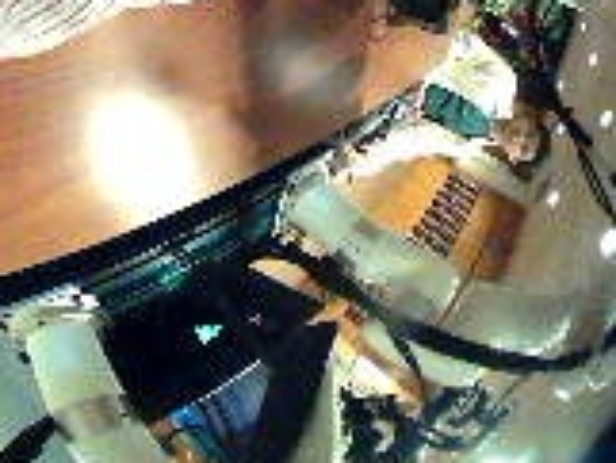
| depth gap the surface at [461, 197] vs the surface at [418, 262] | 5.48 m |
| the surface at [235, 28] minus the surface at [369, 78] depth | -0.22 m |
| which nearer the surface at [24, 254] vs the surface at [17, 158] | The surface at [17, 158] |
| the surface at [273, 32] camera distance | 0.18 m |
